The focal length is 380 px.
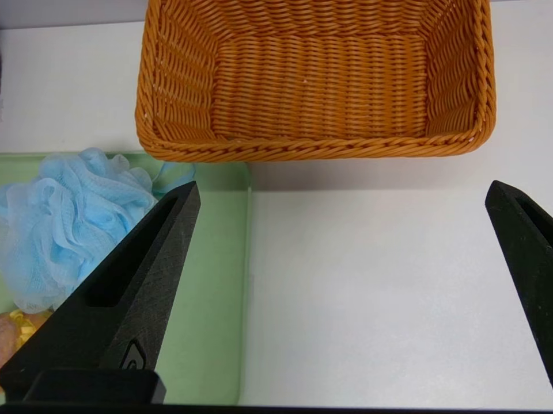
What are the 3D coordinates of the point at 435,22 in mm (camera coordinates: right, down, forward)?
(156, -181, 352)

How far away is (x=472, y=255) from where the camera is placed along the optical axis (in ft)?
1.119

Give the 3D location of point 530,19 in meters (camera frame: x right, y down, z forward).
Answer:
(0.274, -0.203, 0.378)

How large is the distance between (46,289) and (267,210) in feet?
0.650

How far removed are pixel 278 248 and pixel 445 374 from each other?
0.639 feet

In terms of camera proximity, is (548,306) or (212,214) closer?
(548,306)

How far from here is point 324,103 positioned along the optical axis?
39.0 cm

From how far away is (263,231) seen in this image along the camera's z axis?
0.383 m

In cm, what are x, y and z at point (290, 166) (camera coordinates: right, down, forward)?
(1.5, -4.2, 39.2)

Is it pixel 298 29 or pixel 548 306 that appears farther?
pixel 298 29

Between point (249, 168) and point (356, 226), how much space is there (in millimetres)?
127

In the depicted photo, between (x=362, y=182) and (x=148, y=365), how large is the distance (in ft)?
1.047

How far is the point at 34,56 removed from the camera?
0.478 m

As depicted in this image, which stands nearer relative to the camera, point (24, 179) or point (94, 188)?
point (94, 188)

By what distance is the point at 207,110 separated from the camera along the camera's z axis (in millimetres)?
402

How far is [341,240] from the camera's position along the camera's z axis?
367mm

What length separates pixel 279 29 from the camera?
404mm

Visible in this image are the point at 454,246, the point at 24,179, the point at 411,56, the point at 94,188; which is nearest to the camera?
the point at 94,188

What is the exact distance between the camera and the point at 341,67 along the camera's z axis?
15.49 inches

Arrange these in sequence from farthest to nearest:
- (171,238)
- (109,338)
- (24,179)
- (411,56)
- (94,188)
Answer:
(24,179), (411,56), (94,188), (171,238), (109,338)

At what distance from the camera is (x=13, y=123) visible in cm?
46.3

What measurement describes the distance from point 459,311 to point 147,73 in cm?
35.5

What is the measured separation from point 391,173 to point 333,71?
12.6 centimetres
